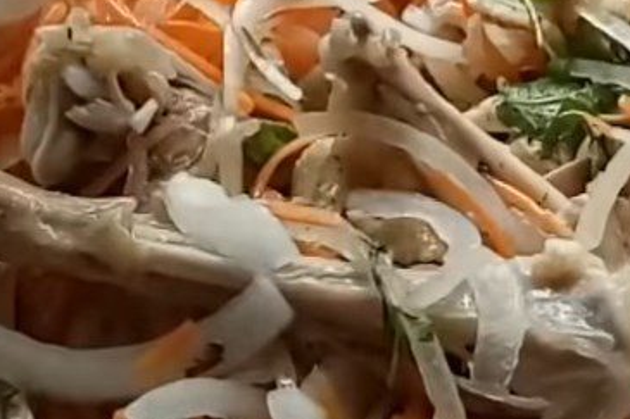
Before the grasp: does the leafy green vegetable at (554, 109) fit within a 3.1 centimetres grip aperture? yes
